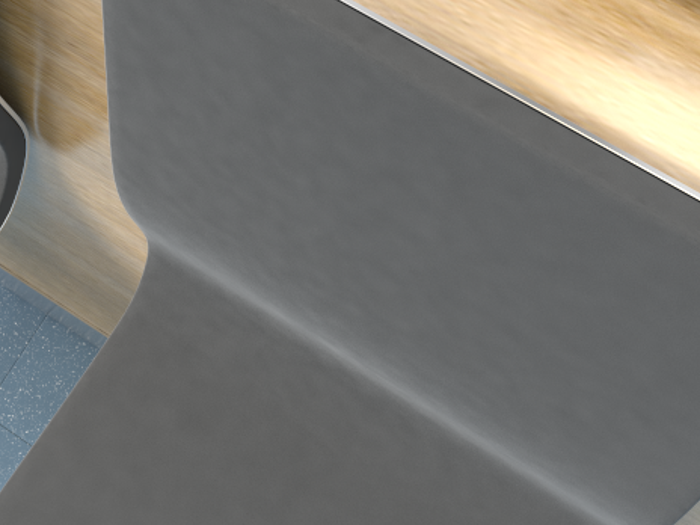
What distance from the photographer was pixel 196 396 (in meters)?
1.24

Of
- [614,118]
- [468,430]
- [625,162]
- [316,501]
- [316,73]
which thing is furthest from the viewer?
[316,501]

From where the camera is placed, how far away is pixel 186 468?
122 cm

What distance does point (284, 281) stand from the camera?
1.01 m

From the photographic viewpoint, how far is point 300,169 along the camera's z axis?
88 cm

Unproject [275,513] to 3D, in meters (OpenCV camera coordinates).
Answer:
(-0.07, 0.22, 1.21)

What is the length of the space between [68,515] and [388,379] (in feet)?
1.11

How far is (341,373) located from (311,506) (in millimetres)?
126

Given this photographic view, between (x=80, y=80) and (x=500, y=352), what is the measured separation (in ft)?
1.45

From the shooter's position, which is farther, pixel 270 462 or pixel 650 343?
pixel 270 462

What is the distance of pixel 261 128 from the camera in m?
0.86

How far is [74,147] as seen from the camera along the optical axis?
4.03 ft

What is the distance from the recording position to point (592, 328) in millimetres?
827

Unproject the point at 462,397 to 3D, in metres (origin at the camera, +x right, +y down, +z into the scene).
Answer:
(0.08, 0.10, 1.00)

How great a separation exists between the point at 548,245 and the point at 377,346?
0.25m

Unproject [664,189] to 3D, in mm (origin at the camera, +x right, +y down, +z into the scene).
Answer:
(170, -40, 724)

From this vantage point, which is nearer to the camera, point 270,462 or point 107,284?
point 270,462

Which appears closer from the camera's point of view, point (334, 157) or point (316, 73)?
point (316, 73)

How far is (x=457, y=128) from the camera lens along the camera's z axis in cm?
75

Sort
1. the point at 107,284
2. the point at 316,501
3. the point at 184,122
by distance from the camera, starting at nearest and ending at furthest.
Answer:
1. the point at 184,122
2. the point at 316,501
3. the point at 107,284

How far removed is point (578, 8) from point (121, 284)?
28.8 inches

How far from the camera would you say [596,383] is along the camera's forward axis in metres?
0.87

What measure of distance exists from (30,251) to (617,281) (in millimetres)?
910
